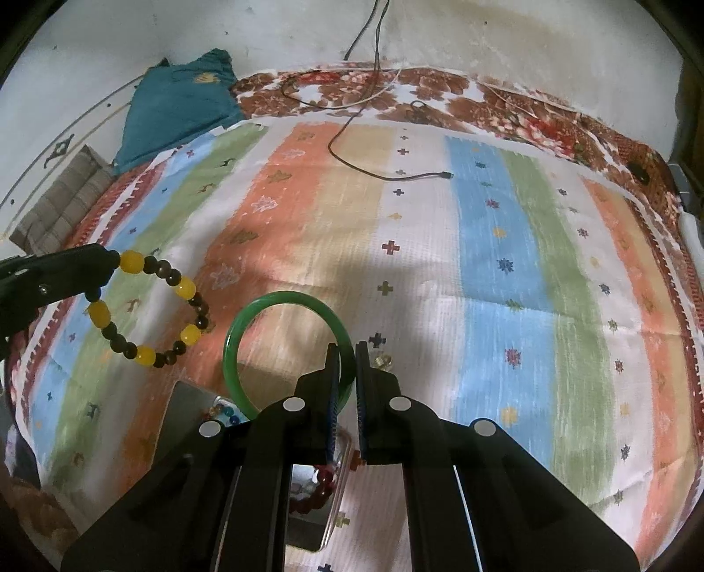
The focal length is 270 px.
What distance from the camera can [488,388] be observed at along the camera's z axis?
0.712 ft

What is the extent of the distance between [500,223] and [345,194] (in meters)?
0.225

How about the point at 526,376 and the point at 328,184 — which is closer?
the point at 526,376

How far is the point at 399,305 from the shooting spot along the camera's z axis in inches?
10.65

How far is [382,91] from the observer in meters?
0.583

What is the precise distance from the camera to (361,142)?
452 millimetres

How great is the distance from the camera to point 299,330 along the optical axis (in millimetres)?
265

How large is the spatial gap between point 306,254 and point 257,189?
0.167 m

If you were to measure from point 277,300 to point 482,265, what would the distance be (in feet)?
0.828

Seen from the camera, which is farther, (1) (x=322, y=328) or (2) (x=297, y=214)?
(2) (x=297, y=214)

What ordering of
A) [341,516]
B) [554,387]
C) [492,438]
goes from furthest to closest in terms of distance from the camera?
[554,387] → [341,516] → [492,438]

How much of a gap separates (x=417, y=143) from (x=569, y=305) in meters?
0.381

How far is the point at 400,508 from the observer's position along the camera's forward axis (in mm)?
164

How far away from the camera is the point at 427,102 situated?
0.549 metres

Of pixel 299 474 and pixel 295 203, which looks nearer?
pixel 299 474

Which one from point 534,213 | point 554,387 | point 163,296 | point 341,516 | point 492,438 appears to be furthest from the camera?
point 534,213

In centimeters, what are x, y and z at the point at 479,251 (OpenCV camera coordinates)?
(15.6, -4.4, 30.2)

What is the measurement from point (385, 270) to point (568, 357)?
23.8cm

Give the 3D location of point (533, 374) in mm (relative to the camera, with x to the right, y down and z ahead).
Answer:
(184, 87, 219)

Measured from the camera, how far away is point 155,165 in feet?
1.597

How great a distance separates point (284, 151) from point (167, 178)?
28.0cm

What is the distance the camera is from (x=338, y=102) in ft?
1.850

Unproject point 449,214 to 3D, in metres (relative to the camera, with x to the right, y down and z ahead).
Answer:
(0.132, -0.099, 0.339)
